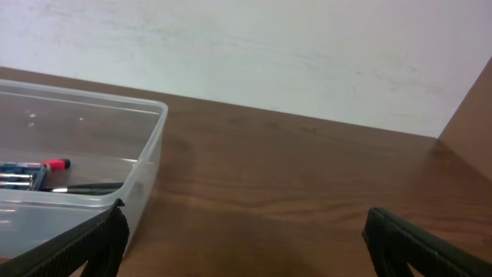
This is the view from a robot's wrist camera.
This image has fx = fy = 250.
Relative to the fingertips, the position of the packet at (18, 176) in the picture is higher.
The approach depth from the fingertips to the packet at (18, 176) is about 160 mm.
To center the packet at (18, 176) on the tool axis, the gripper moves 253 mm to the left and 84 mm down.
